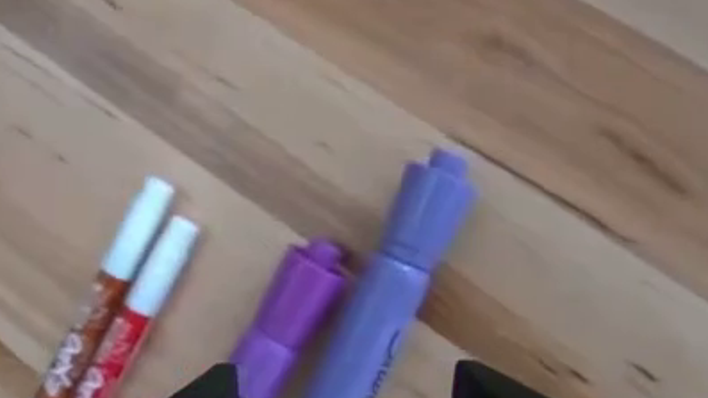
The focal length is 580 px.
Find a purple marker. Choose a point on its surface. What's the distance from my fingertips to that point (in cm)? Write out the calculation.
Where the fingertips would meet: pixel (351, 384), depth ≈ 10.9 cm
Purple marker: pixel (436, 199), depth ≈ 13.9 cm
Ahead = object depth - fingertip depth = 13.9 - 10.9 = 3.0 cm
Right of the fingertips ≈ 2.3 cm
Down from the fingertips ≈ -3.9 cm
Straight-line distance = √(ahead² + right² + down²) = √(3.0² + 2.3² + (-3.9)²) = 5.4 cm
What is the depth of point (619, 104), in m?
0.140
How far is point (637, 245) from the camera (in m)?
0.141
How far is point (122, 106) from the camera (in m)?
0.176
